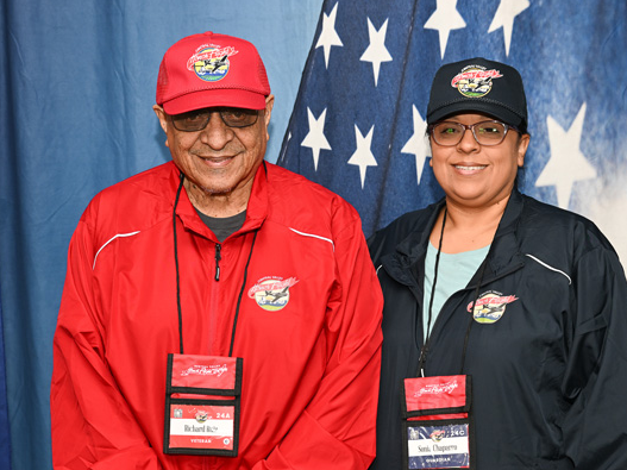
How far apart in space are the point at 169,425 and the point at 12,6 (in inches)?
55.5

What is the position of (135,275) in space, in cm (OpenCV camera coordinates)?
(-36, 8, 158)

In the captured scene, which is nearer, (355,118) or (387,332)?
(387,332)

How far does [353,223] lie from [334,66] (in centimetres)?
76

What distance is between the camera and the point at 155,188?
1.69m

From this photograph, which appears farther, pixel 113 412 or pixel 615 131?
pixel 615 131

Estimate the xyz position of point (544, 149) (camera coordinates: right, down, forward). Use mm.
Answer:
(635, -236, 2178)

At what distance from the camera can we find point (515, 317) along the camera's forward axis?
5.40 ft

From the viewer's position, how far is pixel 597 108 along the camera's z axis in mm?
2125

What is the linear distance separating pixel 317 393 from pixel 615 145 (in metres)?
1.10

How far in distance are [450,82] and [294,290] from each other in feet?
1.96

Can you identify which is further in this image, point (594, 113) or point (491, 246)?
point (594, 113)

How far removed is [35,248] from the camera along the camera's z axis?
7.59 ft

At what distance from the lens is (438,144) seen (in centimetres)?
180

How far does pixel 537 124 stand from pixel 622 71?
25cm

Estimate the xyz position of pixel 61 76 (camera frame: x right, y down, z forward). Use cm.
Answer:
(-74, -46, 230)

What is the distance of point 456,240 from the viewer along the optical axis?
1.82 meters

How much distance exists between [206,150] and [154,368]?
17.9 inches

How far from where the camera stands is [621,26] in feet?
6.87

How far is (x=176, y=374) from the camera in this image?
152cm

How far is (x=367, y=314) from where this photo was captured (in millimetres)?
1655
